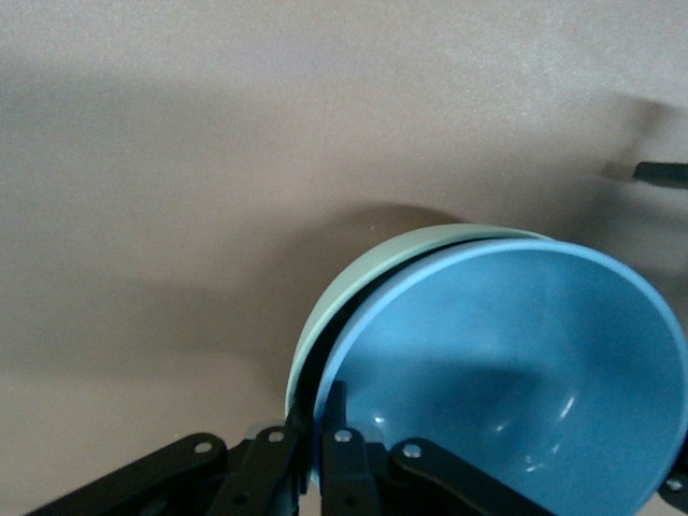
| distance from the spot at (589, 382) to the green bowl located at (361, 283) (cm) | 10.9 |
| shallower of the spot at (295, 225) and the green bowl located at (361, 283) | green bowl located at (361, 283) |
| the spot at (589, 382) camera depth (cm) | 17.0 |
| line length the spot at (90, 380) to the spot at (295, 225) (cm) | 13.9 |
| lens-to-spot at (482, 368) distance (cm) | 18.5 |
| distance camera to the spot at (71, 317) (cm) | 20.3 |
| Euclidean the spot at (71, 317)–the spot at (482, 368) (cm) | 19.7 |
